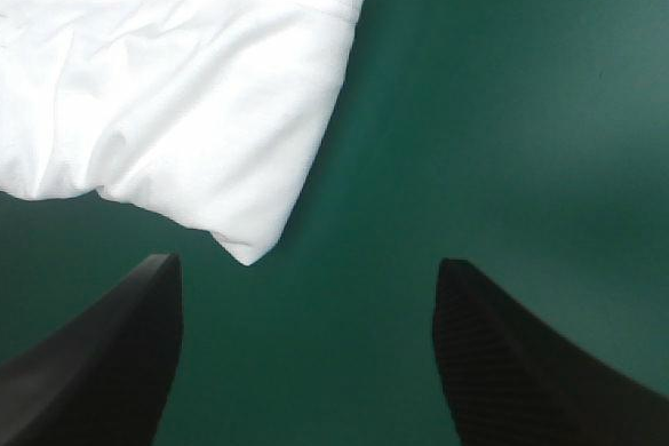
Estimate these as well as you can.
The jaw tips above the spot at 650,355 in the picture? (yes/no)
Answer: Yes.
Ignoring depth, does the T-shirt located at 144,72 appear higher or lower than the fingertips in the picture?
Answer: Higher.
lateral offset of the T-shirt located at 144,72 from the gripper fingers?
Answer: 8 cm to the left.
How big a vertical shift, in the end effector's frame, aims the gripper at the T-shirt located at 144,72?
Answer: 1 cm up.
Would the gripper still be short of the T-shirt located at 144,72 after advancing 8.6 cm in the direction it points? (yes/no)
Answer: Yes.
